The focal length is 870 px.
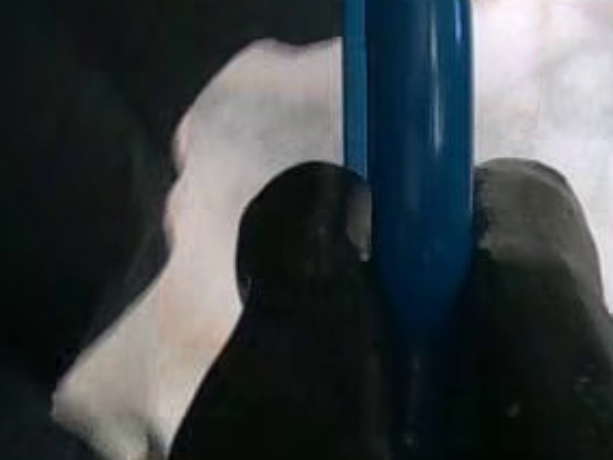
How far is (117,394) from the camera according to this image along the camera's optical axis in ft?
2.196

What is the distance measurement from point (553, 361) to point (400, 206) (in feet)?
0.064

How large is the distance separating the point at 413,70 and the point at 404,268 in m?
0.018

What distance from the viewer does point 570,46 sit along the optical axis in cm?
61.2

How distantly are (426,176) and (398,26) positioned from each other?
13 millimetres

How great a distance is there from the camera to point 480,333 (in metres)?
0.073

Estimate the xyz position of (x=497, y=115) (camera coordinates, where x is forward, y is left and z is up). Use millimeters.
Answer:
(620, -139, 83)

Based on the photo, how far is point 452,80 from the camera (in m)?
0.075

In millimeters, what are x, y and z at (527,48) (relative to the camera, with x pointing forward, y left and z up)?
(616, -161, 132)

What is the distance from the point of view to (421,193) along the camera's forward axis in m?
0.076

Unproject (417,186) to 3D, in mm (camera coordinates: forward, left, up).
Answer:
(76, -10, 4)

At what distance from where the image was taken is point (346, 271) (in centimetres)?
7.7

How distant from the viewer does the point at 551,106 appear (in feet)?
2.016

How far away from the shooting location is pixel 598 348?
6.7cm

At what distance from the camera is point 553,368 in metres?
0.065
